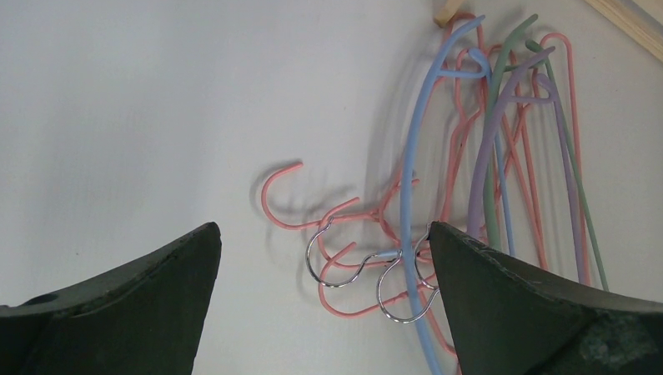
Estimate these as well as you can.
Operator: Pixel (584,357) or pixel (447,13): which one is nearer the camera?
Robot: Pixel (584,357).
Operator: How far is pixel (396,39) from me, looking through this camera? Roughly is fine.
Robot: 34 cm.
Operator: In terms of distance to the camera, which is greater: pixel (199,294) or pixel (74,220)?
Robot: Pixel (74,220).
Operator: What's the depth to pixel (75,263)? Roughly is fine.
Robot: 27 cm.
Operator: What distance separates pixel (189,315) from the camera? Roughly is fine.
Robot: 12 cm.
